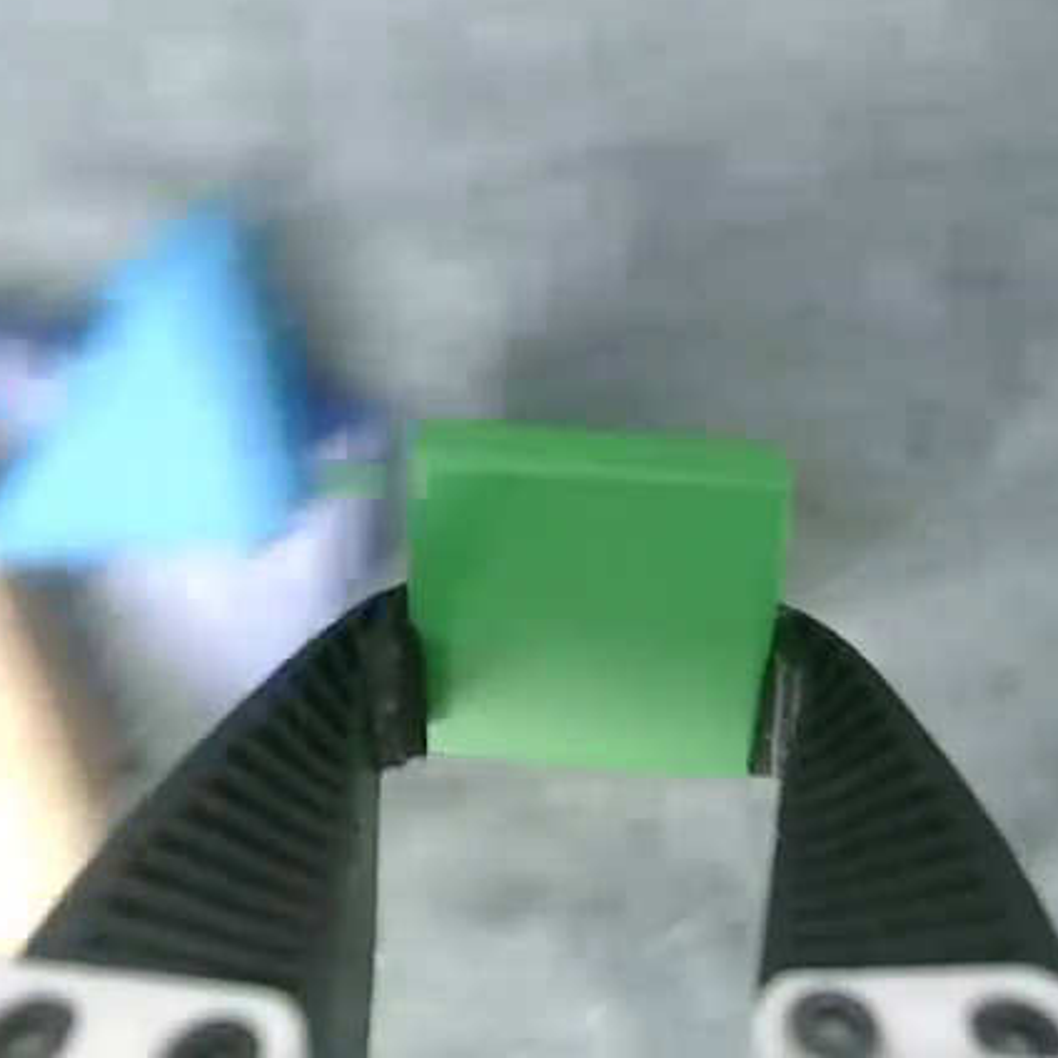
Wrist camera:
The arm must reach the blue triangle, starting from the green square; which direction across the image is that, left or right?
left
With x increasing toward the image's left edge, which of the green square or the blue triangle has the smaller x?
the green square
